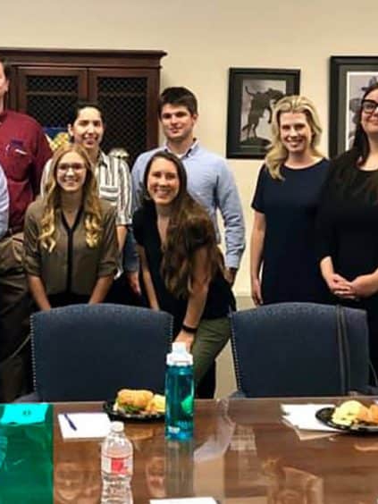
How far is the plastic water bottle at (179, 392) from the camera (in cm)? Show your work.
Edges: (180, 342), (180, 441)
True size ~ 21.9 cm
Size in pixels = 441 - 342 = 99 px
Focal length ~ 860 px
Depth = focal length * true size / size in pixels = 860 * 21.9 / 99 = 190.2 cm
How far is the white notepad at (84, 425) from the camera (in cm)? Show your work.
Edges: (58, 422), (111, 422)
True size ~ 12.3 cm
Size in pixels = 111 - 58 = 53 px
Depth = focal length * true size / size in pixels = 860 * 12.3 / 53 = 199.6 cm
